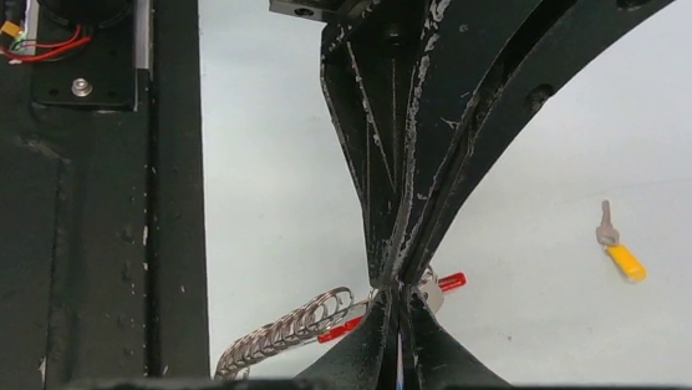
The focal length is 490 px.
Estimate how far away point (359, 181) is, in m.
0.17
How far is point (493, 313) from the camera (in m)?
0.43
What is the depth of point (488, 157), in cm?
13.9
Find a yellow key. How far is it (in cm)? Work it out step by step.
Position in the image: (620, 254)
Opposite edges: (613, 246), (641, 279)
Apparent size = √((641 - 613)² + (279 - 246)²) = 43 px
Physical size ≈ 4.2 cm
Distance = focal length × physical size / apparent size = 490 × 4.2 / 43 = 47.9 cm
